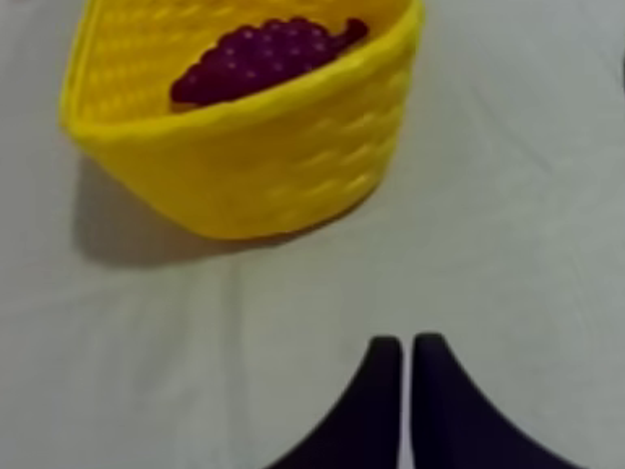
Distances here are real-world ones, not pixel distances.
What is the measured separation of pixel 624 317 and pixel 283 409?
179mm

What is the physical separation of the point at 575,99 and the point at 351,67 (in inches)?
7.48

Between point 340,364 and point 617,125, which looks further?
point 617,125

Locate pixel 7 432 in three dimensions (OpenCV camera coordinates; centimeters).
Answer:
(-18.7, 11.8, 33.3)

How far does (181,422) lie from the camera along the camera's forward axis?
31.4 cm

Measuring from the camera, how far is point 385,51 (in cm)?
27.2

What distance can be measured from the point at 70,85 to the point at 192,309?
0.14 m

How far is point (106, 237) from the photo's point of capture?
40.0cm

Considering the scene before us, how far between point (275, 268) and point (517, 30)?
0.827 ft

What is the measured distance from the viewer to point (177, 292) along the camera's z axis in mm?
361

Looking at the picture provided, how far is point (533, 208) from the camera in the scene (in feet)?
1.11

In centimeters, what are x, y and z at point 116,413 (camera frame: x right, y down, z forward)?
(-11.0, 9.8, 32.6)

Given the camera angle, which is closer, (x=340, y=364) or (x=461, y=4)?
(x=340, y=364)

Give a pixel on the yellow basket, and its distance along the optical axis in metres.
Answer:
(252, 146), 0.286 metres

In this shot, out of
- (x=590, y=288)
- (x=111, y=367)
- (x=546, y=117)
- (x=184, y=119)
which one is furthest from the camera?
(x=546, y=117)

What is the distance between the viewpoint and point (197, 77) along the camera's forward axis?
16.07 inches

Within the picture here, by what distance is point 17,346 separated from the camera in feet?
1.20

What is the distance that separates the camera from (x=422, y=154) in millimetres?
380
